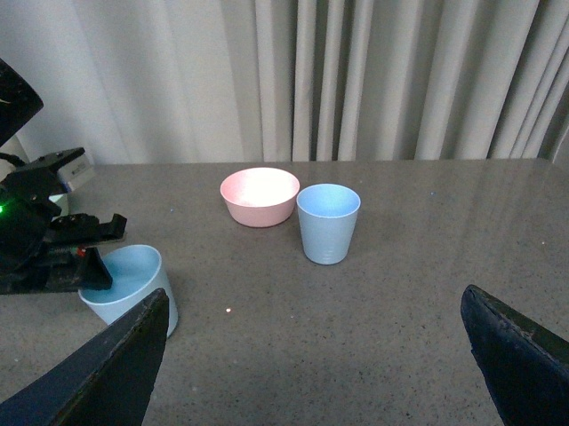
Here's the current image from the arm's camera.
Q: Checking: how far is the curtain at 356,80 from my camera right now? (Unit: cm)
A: approximately 60.4 centimetres
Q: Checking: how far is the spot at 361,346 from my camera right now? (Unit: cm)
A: approximately 34.7 centimetres
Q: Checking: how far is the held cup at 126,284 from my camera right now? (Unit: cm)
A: approximately 35.9 centimetres
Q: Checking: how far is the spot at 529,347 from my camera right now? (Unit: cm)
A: approximately 7.5 centimetres
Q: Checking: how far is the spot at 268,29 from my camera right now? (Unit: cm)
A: approximately 55.4 centimetres
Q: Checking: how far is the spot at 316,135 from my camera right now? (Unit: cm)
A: approximately 69.3 centimetres
